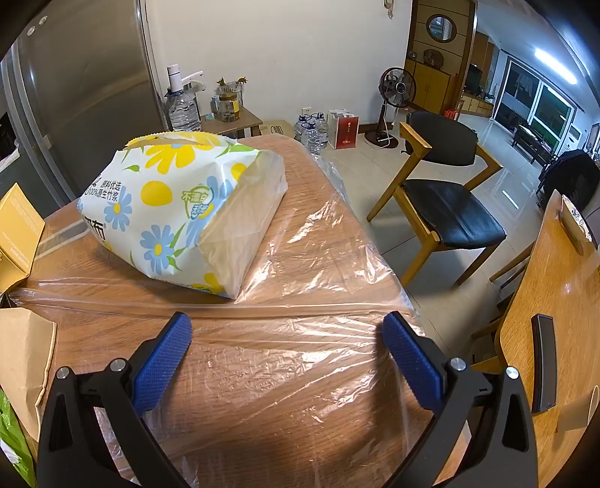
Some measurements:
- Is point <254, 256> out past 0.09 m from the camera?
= Yep.
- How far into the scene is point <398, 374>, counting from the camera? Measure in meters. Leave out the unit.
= 0.094
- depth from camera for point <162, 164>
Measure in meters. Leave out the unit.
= 0.097
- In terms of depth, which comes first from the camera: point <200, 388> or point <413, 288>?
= point <200, 388>
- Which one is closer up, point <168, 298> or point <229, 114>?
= point <168, 298>
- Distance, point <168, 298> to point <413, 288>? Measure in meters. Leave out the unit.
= 1.127
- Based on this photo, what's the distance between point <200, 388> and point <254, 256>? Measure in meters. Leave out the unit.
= 0.077
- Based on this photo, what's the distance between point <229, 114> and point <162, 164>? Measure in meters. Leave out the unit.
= 1.285
